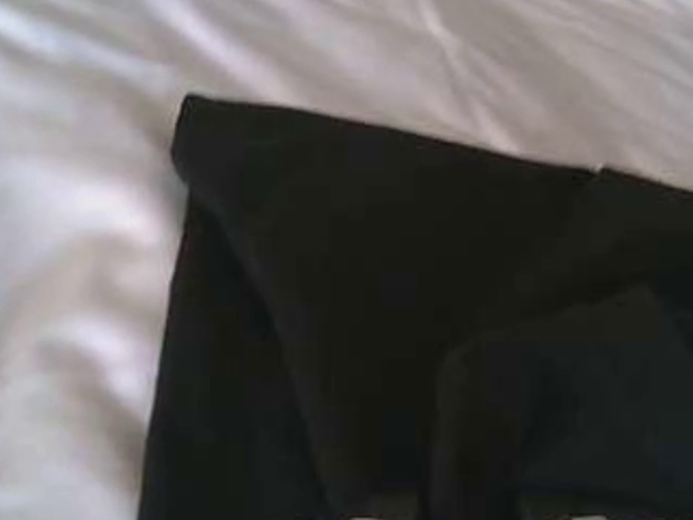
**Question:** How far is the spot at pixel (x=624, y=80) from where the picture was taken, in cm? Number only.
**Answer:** 61.8

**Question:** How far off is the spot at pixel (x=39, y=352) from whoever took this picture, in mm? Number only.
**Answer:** 272

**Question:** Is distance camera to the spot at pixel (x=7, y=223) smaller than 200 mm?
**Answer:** No

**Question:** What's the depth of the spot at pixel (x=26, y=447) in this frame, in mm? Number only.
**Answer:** 242

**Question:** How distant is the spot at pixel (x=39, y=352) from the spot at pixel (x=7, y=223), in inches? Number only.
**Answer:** 3.0

